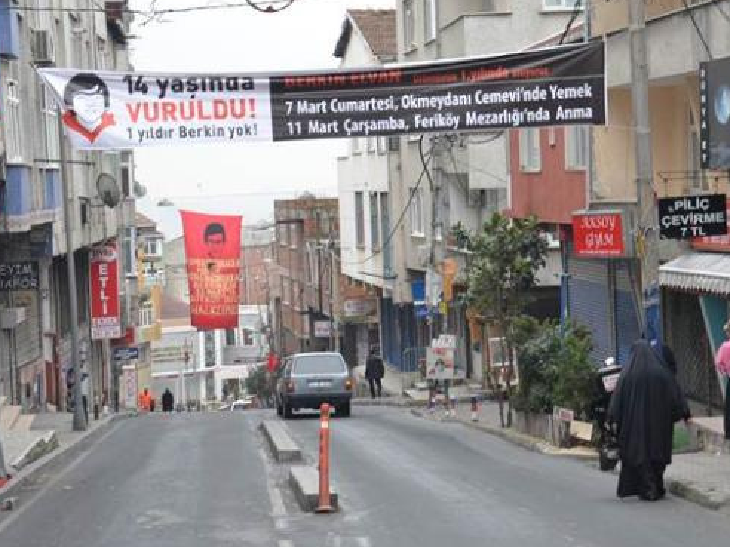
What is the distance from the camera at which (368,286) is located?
58438mm

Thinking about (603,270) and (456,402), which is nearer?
(603,270)

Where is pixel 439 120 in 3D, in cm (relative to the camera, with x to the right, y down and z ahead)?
(91, -185, 1807)

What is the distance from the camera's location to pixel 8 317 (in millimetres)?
35512

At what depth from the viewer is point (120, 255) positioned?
5967 centimetres

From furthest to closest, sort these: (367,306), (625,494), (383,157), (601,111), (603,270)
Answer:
1. (367,306)
2. (383,157)
3. (603,270)
4. (601,111)
5. (625,494)

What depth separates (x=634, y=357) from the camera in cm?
1510

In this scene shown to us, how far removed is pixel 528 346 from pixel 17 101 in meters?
13.6

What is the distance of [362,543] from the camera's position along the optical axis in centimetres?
1249

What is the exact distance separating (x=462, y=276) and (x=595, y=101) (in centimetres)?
2258

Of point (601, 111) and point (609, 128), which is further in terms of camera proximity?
point (609, 128)

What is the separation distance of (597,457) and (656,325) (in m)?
4.69

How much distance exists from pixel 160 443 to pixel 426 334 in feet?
73.2

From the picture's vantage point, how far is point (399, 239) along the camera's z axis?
50025mm

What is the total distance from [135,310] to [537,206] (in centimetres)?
3698

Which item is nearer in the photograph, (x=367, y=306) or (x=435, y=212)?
(x=435, y=212)

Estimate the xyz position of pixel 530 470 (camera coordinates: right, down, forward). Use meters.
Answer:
(2.14, 2.55, 19.32)

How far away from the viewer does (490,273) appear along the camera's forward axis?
27489 mm

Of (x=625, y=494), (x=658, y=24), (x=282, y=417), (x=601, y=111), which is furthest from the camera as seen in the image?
(x=282, y=417)

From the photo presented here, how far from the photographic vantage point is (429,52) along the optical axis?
44016mm

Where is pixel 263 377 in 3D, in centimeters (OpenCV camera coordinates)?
(-539, 551, 7928)

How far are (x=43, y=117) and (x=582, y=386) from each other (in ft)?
62.7

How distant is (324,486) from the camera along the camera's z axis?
48.5ft
